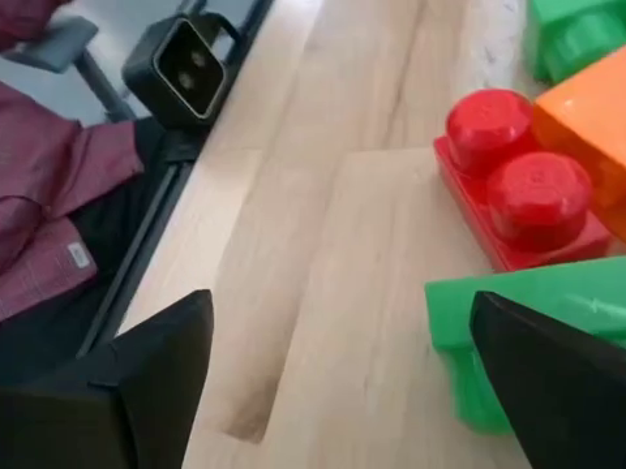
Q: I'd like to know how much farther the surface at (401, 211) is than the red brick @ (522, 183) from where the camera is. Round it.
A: 2 inches
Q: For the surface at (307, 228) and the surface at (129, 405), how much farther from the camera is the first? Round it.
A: 5 inches
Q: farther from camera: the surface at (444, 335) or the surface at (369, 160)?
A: the surface at (369, 160)
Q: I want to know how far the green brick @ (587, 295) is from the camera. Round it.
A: 4 inches
